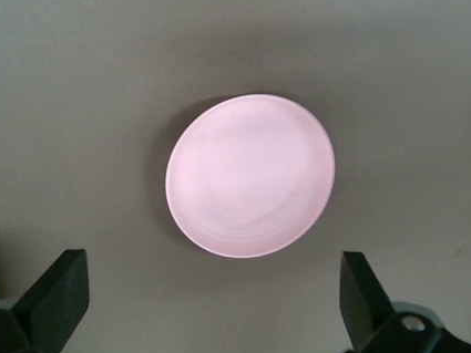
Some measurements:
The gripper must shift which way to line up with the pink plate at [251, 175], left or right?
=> Right.
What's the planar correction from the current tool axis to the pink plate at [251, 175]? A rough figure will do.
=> Right by 2 cm / down by 4 cm.
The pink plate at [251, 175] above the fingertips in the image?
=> Yes.
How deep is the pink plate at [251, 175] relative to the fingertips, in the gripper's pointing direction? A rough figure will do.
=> 35 cm.
